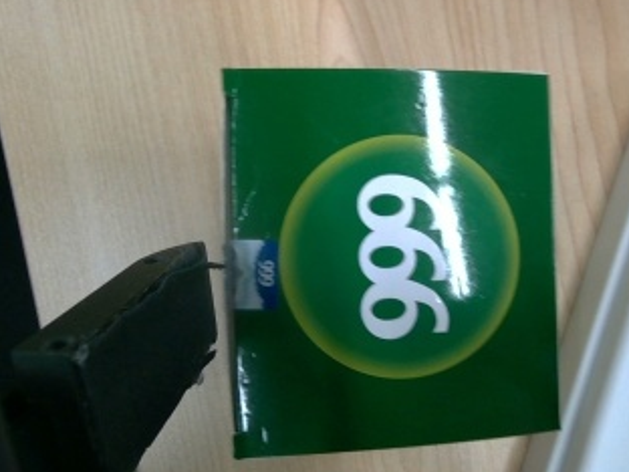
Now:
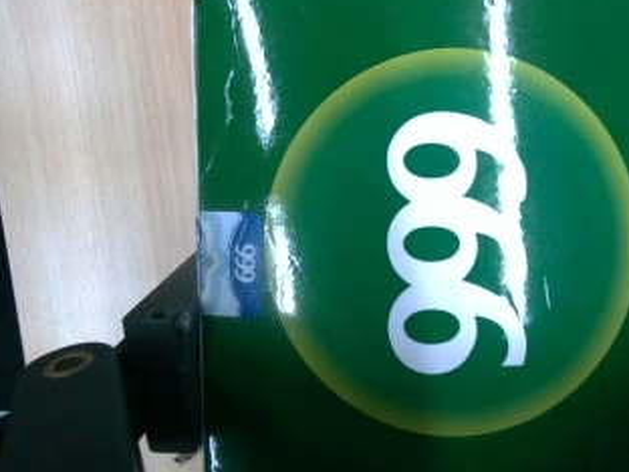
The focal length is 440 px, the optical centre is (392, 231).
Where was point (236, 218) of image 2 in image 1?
moved
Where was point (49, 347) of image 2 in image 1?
[74, 286]
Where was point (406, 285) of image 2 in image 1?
moved
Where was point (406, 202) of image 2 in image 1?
moved
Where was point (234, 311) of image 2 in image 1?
moved
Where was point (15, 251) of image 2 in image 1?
[12, 130]
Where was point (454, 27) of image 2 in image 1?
moved
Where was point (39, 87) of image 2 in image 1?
out of view
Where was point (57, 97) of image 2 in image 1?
out of view
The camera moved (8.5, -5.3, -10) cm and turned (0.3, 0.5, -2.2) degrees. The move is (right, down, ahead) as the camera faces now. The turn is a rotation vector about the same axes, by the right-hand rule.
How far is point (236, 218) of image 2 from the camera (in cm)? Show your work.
Same point in image 1: it moved, so can't triangulate
Estimated depth ≈ 5.6 cm
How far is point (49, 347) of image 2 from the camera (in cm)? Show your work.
Same point in image 1: (74, 286)
Lens distortion: small
Corrected for the turn = (74, 286) rotated by (-0.3, -0.5, 2.2) degrees = (66, 276)
Parallax in y = 276 - 347 = -71 px
Pixels from centre = 276 - 231 = 45 px
Depth = (focal length * move down - pixels from centre * move ahead) / parallax = (440 * (-5.3) - 45 * (-10)) / (-71) = (-2332 - (-450)) / (-71) = -1882 / (-71) = 26.5 cm
